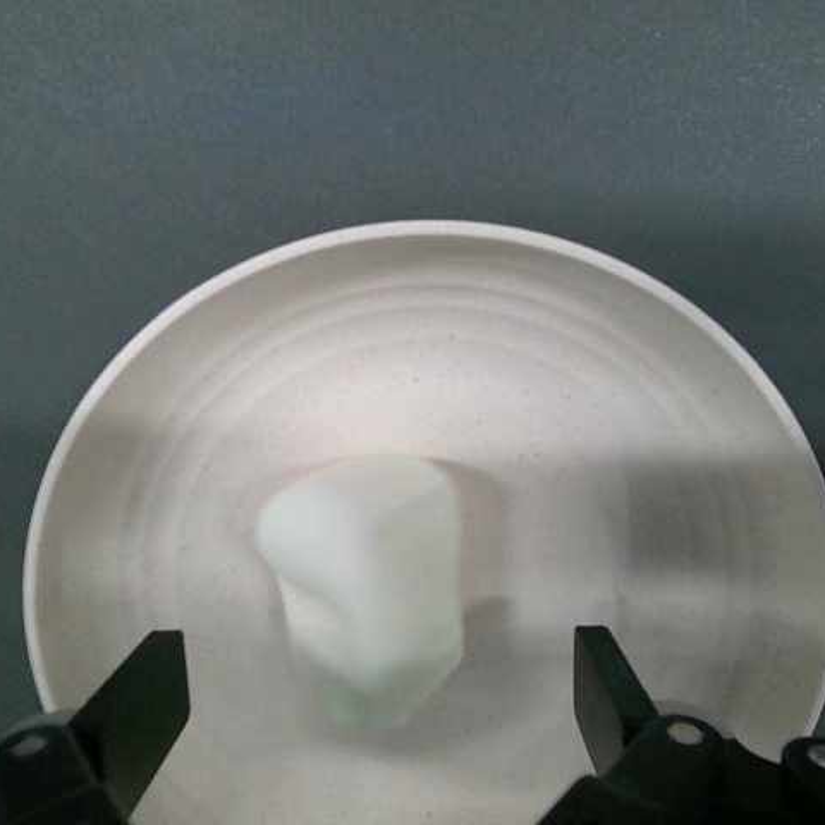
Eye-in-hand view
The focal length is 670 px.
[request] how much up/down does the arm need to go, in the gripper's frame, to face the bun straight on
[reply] Nudge it 12 mm up.
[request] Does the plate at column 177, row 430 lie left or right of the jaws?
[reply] Should be left.
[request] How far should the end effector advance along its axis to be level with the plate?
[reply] Something like 9 mm.
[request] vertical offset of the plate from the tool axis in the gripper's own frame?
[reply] Target offset 59 mm up.
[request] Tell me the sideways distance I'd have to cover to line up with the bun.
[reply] Roughly 6 mm left.
